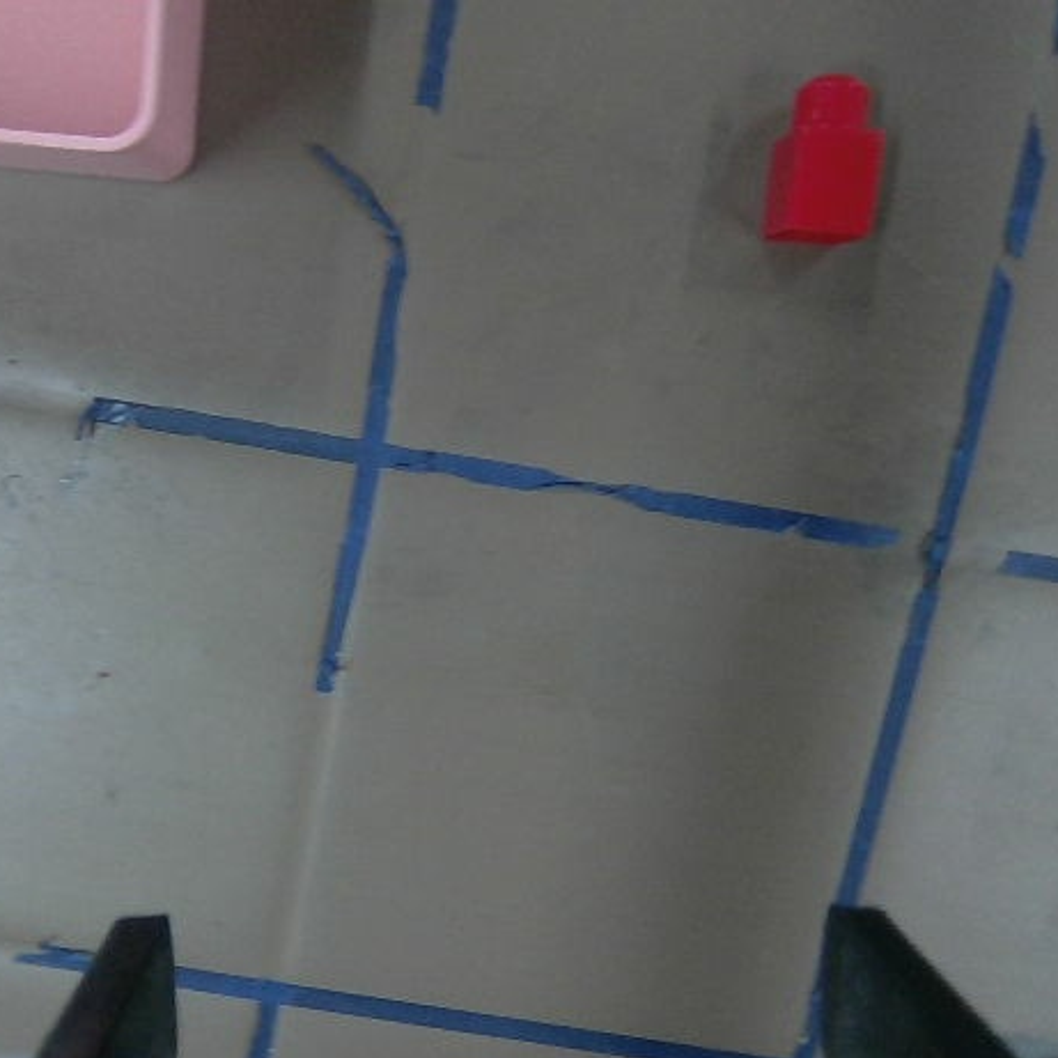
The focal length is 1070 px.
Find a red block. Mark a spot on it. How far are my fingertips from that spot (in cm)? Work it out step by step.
Where the fingertips would meet: at (491, 935), depth ≈ 16.0 cm
Red block: at (829, 159), depth ≈ 38.8 cm
Ahead = object depth − fingertip depth = 38.8 − 16.0 = 22.8 cm
Right of the fingertips ≈ 14.0 cm
Down from the fingertips ≈ -20.0 cm
Total distance = √(ahead² + right² + down²) = √(22.8² + 14.0² + (-20.0)²) = 33.4 cm
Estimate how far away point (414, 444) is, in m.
0.435
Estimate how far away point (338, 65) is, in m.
0.412
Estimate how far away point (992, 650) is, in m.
0.449
